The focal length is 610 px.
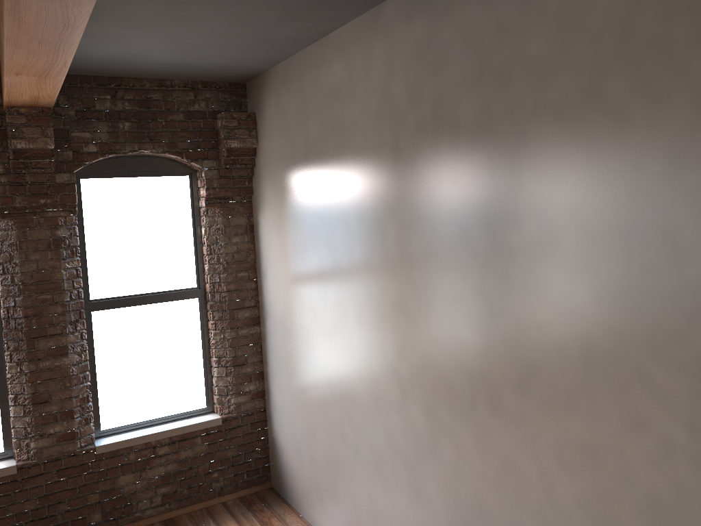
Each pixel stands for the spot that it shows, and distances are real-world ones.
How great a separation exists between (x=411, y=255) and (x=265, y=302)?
2.15 m

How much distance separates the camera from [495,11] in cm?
247

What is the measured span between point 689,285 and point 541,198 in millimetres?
641

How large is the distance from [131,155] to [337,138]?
190 centimetres

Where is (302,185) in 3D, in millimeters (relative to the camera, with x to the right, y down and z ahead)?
(-333, -343, 4184)

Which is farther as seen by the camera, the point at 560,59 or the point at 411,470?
the point at 411,470

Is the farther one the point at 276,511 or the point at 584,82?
the point at 276,511

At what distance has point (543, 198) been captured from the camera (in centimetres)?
233

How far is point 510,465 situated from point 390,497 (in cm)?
112

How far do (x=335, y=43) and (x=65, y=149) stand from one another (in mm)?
2115

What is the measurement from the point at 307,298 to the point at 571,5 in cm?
268

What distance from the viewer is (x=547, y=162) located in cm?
230

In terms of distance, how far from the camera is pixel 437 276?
9.67 feet

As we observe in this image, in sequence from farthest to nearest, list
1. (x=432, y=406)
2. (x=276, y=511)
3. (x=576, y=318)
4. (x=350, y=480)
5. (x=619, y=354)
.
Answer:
1. (x=276, y=511)
2. (x=350, y=480)
3. (x=432, y=406)
4. (x=576, y=318)
5. (x=619, y=354)

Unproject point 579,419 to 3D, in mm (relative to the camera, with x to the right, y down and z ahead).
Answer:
(855, 689, 2264)

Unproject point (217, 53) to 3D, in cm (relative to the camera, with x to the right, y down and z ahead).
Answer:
(-87, -119, 397)

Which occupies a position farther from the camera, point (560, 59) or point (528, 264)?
point (528, 264)

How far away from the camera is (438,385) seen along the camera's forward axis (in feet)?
9.86

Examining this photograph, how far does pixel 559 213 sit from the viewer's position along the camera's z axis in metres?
2.27

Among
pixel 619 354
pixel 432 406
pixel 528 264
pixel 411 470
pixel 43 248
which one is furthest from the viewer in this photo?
pixel 43 248

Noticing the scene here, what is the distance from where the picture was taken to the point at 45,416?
4.30 meters

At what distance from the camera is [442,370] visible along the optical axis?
9.73 feet

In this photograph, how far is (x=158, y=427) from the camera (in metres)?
4.79
